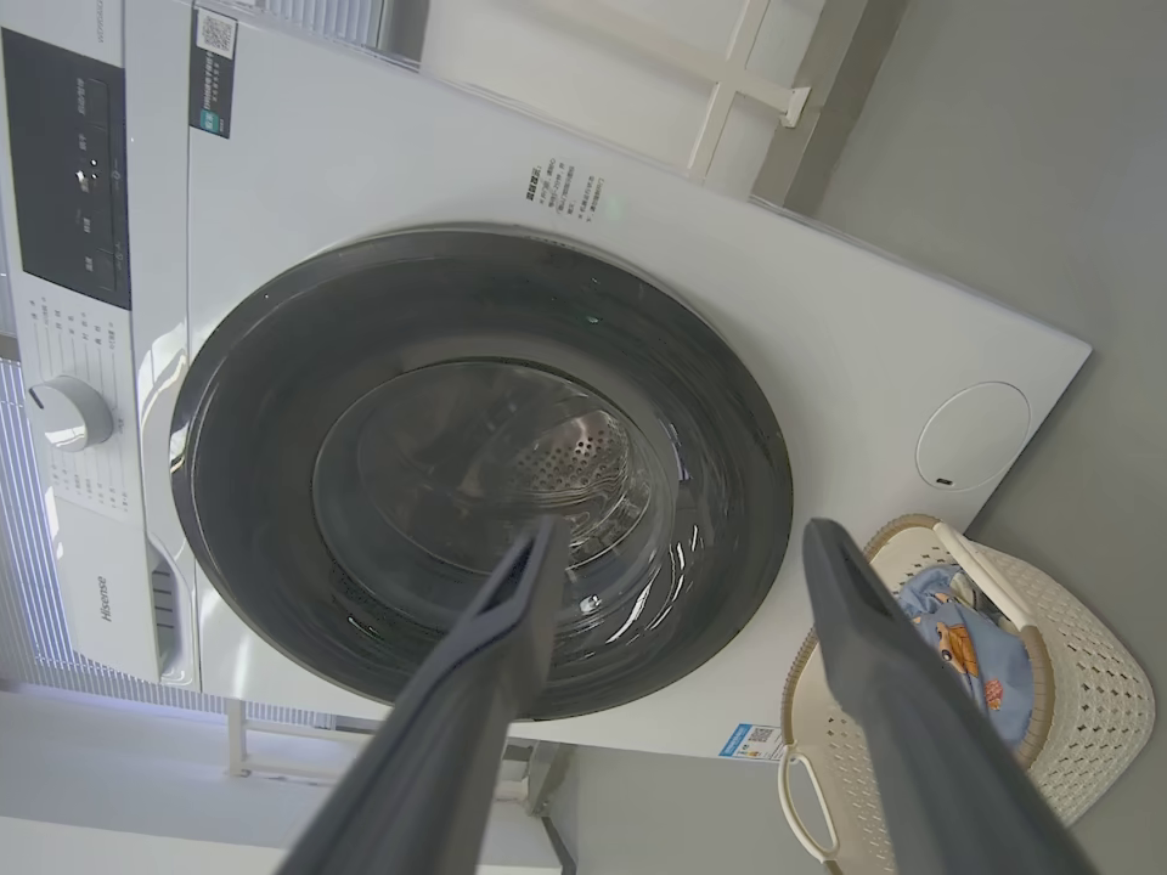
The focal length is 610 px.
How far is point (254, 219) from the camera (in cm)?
37.4
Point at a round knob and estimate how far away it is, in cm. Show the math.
Pixel: (68, 413)
Opposite edges: (56, 377), (82, 449)
Size in pixels = √((82 − 56)² + (449 − 377)²) = 77 px
True size ≈ 5.5 cm
Distance = focal length × true size / size in pixels = 610 × 5.5 / 77 = 43.6 cm
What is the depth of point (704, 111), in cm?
115.1
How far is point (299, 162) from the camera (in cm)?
36.0
